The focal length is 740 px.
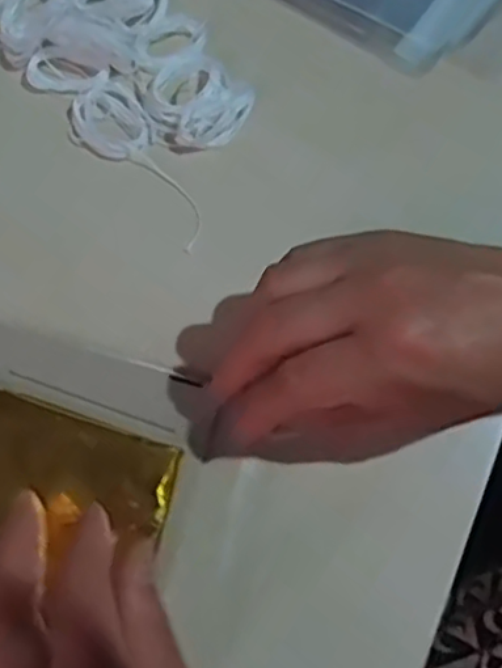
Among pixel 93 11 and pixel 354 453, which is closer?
pixel 354 453

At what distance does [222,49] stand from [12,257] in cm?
16.3

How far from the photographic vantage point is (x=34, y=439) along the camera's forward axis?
326 millimetres

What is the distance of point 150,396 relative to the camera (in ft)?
1.11

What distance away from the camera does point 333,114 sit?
390 millimetres

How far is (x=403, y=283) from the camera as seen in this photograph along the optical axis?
282mm

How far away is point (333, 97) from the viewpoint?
39.1 centimetres

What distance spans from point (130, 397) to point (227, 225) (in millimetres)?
98

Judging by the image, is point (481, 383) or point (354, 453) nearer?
point (481, 383)

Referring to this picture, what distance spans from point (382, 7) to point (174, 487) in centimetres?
28.7

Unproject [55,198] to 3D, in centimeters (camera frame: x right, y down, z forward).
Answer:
(-10.1, -6.9, 37.2)

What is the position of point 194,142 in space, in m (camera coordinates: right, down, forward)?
(-0.029, -0.101, 0.382)

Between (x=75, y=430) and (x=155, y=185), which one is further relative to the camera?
(x=155, y=185)

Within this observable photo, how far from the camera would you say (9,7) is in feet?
1.30

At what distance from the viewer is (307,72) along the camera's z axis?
1.293 ft

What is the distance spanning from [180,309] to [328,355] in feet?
0.32

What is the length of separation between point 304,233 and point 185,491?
133 mm

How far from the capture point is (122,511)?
0.32 m

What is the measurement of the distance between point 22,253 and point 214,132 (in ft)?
0.39

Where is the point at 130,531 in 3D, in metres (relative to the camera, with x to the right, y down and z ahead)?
(-0.049, 0.078, 0.313)

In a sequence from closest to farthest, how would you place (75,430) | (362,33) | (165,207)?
(75,430) → (165,207) → (362,33)

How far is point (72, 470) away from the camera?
1.055 ft

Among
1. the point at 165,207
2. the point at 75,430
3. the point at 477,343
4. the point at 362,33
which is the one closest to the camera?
the point at 477,343
